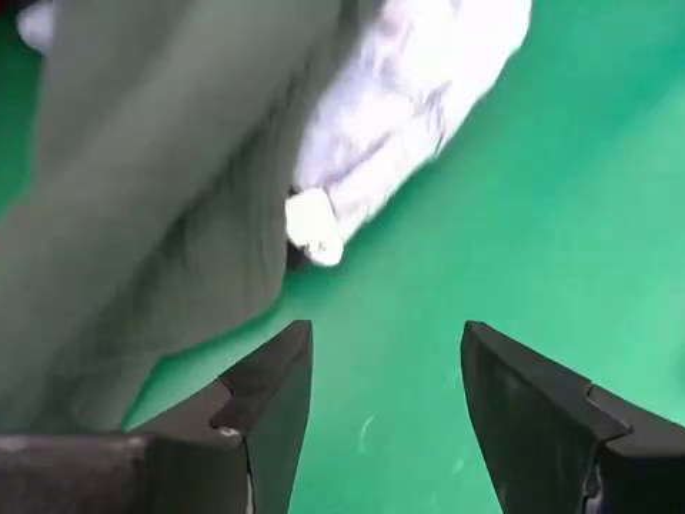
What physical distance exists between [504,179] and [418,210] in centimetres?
7.5

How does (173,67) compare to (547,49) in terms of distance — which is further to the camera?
(547,49)

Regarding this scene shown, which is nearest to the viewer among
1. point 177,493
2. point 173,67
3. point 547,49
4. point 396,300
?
point 177,493

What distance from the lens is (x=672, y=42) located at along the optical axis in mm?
448

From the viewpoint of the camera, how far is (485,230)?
1.012 feet

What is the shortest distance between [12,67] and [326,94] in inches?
7.95

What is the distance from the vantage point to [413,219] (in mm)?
299

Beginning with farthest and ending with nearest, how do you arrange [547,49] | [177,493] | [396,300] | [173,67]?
[547,49] > [396,300] > [173,67] > [177,493]

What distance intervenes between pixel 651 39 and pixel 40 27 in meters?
0.505

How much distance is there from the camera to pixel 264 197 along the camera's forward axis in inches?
8.79

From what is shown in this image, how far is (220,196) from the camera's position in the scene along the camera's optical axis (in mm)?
224

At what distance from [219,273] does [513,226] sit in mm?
199

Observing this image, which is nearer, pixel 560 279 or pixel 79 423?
pixel 79 423

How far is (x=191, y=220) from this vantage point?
22.4 cm

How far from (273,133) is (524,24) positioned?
18.4cm

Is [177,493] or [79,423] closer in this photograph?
[177,493]

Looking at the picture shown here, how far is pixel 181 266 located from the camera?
0.227 m

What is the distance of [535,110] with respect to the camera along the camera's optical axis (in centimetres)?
36.8

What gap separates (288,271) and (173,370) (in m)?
0.081

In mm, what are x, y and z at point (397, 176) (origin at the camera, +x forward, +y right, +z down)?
(232, 27, -40)

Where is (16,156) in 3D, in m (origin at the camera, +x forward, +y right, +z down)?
(0.256, -0.185, -0.057)

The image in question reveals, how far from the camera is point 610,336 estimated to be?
0.297 m

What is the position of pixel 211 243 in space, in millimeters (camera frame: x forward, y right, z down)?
(228, -65, -7)
